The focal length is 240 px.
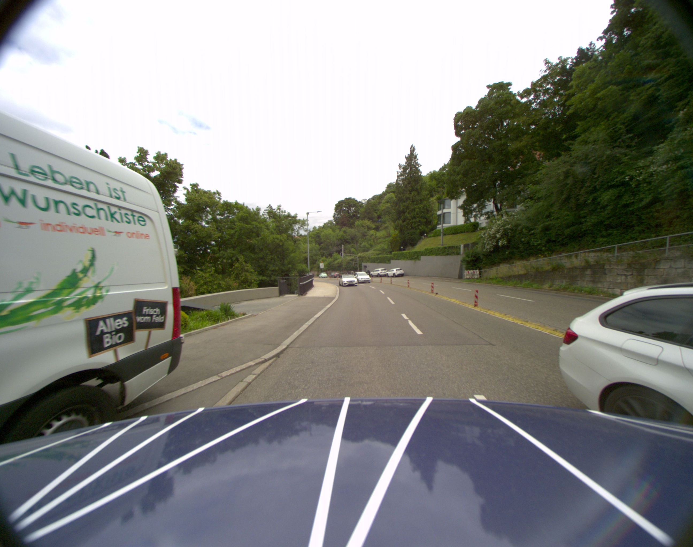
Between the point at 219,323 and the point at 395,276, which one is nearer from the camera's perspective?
the point at 219,323

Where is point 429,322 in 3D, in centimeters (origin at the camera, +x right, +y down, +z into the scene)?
(266, 150, 793)

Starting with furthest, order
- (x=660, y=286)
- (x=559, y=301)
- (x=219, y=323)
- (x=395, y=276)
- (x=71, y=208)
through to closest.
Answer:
(x=395, y=276) → (x=660, y=286) → (x=219, y=323) → (x=559, y=301) → (x=71, y=208)

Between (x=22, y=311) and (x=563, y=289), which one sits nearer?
(x=22, y=311)

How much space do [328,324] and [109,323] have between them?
6.34m

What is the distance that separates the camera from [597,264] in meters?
11.9

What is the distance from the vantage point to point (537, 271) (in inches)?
644

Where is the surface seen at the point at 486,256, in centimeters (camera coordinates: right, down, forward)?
(1393, -193, 2439)

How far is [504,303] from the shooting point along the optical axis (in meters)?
11.5

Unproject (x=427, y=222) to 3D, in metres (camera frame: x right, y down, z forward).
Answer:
(19.82, -13.37, 60.93)

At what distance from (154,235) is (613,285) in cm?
1641

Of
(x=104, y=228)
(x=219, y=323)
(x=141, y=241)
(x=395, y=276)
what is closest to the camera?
(x=104, y=228)

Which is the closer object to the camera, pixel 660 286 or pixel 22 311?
pixel 22 311

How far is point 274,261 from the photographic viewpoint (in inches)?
956

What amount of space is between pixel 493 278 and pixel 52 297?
24.4m

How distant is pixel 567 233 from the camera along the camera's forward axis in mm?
15191

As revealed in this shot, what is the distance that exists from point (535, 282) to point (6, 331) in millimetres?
20924

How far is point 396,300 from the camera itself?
1414 cm

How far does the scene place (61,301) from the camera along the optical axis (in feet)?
5.67

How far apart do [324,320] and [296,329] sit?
160 centimetres

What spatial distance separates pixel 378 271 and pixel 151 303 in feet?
156

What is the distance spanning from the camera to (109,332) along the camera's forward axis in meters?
2.03

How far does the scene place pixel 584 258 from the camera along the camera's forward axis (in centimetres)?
1451
